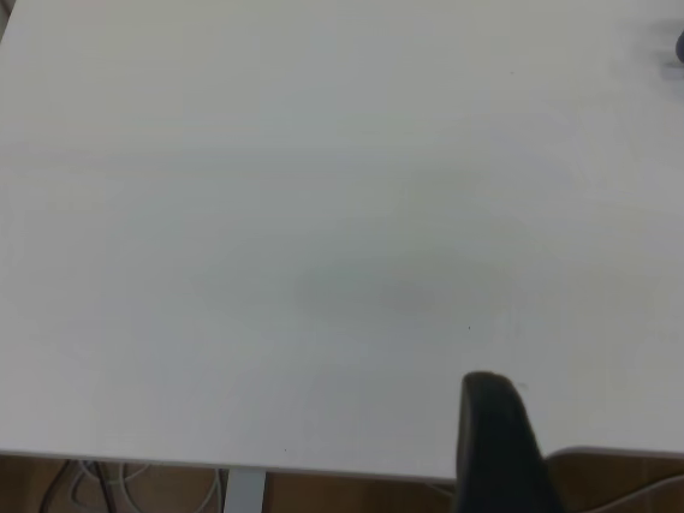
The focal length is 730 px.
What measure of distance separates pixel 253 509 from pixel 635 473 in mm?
602

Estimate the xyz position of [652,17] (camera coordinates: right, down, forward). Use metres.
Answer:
(0.251, -0.194, 0.601)

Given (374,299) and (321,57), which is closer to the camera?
(374,299)

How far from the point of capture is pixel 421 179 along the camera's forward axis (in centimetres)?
54.1

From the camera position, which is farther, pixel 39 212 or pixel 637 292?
pixel 39 212

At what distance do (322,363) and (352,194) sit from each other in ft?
0.43

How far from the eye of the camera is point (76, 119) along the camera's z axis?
579mm

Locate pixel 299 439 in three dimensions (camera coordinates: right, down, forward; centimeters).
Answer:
(-2.6, 11.4, 46.0)

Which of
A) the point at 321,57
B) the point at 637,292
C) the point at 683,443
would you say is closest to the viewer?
the point at 683,443

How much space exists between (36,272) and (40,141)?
11.3cm

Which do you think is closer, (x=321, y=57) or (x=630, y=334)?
(x=630, y=334)

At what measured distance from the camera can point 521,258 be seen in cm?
50.9

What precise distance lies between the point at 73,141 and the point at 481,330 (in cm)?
33.8

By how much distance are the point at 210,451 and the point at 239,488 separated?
0.76 m

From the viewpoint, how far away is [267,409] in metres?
0.47

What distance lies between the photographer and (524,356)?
18.79 inches

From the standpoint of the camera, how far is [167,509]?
1191 mm

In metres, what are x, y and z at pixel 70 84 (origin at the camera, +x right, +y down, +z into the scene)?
(-0.217, -0.138, 0.594)

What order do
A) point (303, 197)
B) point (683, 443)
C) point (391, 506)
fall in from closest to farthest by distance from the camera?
point (683, 443), point (303, 197), point (391, 506)

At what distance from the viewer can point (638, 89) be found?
56.9cm

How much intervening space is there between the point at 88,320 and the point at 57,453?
0.291 ft

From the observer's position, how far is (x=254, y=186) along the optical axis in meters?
0.54

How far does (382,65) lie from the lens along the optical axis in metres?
0.59
